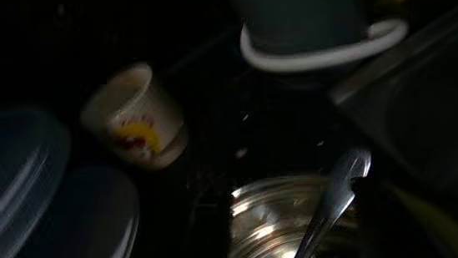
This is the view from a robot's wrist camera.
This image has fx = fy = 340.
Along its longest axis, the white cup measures 0.116 m.
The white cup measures 0.079 m across.
